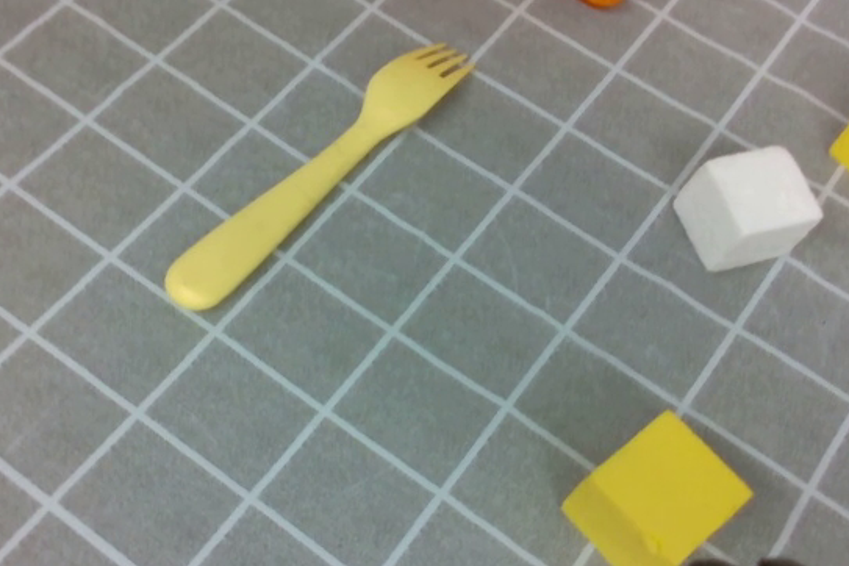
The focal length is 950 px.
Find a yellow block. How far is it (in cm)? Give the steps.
Pixel: (655, 494)
Edge pixels: (599, 552), (711, 449)
Span in pixels = √((711 − 599)² + (552 − 449)²) = 152 px
Real span ≈ 5.2 cm
Distance from the camera = focal length × real span ÷ span in pixels = 950 × 5.2 ÷ 152 = 32.5 cm
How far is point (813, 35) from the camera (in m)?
0.452
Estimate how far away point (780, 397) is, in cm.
36.7
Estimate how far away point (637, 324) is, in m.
0.375
